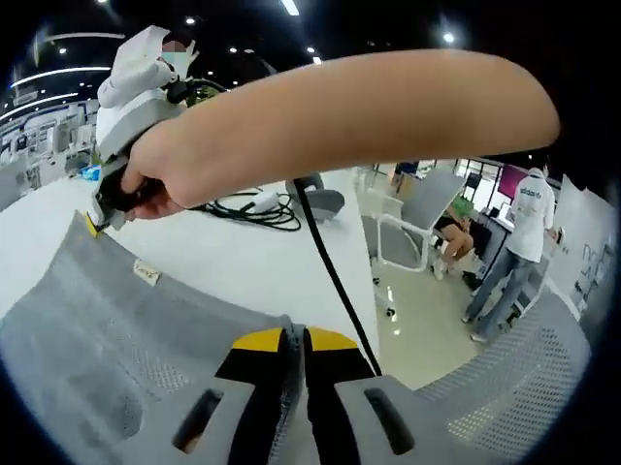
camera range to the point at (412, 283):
178 cm
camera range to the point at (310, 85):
6 cm
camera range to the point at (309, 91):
6 cm
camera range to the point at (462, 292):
177 cm
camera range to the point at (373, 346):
19 cm
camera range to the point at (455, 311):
147 cm
